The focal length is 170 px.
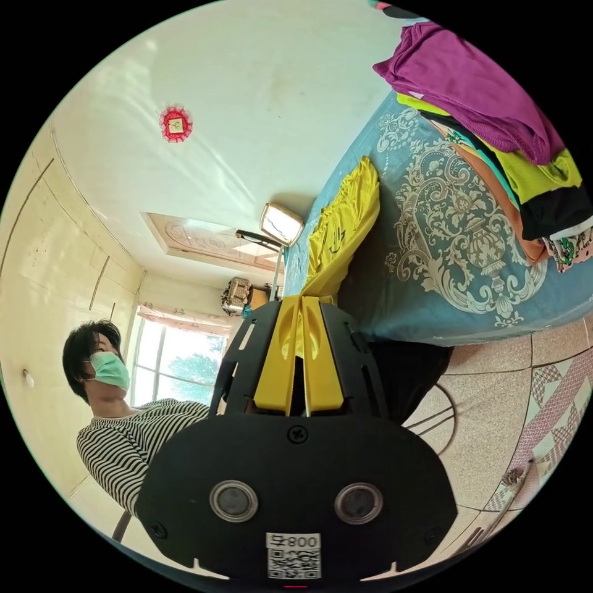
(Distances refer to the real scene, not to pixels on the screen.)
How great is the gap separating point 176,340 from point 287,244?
3502 mm

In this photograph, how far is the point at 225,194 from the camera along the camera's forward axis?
4.147 feet

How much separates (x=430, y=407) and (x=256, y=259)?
262.2 centimetres

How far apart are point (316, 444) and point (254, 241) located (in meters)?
2.059

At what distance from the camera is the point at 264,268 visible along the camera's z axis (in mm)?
2841

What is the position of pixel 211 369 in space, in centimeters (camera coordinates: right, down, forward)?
(-198.9, 152.8, 348.3)

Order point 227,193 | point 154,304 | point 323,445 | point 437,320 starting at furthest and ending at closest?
point 154,304
point 227,193
point 437,320
point 323,445

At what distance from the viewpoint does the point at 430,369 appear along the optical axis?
39.8 centimetres

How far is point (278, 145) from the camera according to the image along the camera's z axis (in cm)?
82.6

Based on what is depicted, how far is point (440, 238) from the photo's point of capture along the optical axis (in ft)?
0.862

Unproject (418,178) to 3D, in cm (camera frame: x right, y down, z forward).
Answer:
(32.0, -32.9, 32.5)

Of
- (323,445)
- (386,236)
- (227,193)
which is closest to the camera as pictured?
(323,445)

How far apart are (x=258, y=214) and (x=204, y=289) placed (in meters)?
2.714

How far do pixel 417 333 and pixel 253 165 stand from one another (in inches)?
53.43

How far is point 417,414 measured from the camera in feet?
2.231

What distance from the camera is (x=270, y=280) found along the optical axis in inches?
119.26

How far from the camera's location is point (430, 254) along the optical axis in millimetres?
289

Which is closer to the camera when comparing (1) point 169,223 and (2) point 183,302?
(1) point 169,223

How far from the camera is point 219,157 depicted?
2.957 ft

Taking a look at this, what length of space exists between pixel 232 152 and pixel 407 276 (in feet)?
4.271

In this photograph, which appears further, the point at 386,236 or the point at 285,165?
the point at 285,165

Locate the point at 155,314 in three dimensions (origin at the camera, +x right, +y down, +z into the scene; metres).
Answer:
(-3.127, 0.268, 3.007)

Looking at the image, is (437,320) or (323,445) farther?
(437,320)
